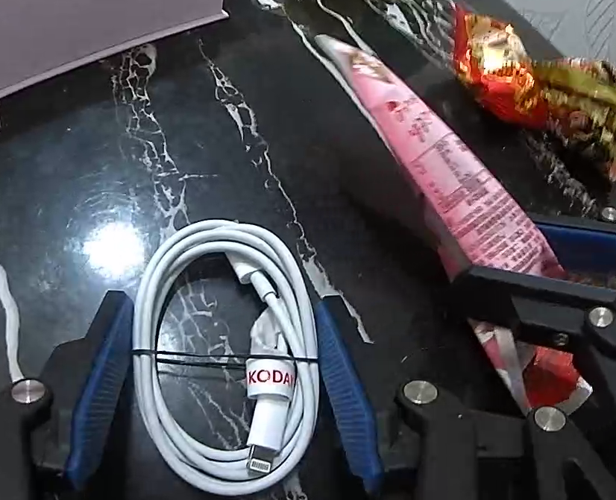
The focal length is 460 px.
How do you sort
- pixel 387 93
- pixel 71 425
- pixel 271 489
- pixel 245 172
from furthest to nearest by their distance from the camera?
pixel 245 172
pixel 387 93
pixel 271 489
pixel 71 425

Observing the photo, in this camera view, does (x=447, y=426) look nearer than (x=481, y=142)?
Yes

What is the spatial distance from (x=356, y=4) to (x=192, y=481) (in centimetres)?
24.9

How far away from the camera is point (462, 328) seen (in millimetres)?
149

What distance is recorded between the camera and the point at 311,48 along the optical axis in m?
0.206

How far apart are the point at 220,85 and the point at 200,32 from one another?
4.1cm

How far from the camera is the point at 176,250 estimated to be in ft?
0.415

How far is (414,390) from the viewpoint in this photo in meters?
0.085

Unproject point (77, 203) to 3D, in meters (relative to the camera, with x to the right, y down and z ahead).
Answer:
(-0.076, -0.014, 0.138)

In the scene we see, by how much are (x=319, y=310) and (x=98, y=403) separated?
0.199 feet

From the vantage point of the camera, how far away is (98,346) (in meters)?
0.090

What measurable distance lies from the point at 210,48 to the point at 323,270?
4.62 inches

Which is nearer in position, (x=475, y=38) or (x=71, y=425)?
(x=71, y=425)

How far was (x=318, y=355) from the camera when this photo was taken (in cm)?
12.1

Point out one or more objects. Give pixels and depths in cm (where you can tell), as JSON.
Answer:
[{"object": "pouch", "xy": [438, 158], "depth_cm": 13.5}, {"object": "coiled white cable", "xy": [230, 352]}]

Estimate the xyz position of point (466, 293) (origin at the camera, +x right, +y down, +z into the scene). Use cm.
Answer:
(4.9, 1.4, 13.4)

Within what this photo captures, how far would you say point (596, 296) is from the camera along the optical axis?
0.108 m

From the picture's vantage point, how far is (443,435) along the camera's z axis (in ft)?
0.243
